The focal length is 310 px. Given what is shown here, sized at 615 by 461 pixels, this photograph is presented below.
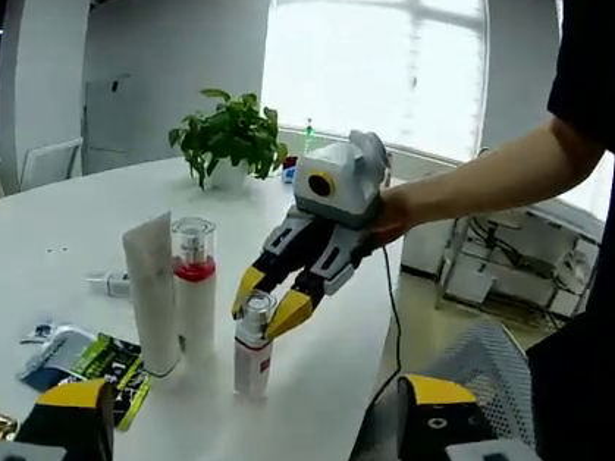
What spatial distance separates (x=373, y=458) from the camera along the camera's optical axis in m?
0.25

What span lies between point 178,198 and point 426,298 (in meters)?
1.88

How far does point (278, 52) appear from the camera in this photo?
2.27m

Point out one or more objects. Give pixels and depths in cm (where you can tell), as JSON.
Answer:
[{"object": "red-collared bottle", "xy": [194, 288], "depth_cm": 27.5}, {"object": "small clear-capped bottle", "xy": [254, 356]}, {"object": "white tube", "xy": [153, 291], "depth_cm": 22.3}]

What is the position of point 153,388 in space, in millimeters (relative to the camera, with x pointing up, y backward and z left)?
(-169, -268, 157)

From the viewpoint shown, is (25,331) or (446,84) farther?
(446,84)

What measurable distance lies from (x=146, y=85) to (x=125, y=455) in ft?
10.88

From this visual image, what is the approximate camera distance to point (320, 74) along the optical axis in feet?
7.38

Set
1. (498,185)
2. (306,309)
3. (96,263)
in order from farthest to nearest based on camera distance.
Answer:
1. (96,263)
2. (498,185)
3. (306,309)

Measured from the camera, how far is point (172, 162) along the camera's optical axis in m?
1.43

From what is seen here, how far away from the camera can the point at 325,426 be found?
10.71 inches

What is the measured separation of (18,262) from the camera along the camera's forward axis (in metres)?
0.40

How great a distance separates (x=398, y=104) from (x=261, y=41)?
1.23 m

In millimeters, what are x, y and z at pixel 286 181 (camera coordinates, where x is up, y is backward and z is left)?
(201, -1256, 81)

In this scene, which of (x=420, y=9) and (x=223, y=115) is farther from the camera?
(x=420, y=9)

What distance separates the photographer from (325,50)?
217.2 centimetres

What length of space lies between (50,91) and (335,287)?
301.1cm

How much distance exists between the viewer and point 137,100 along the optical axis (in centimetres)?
269.7
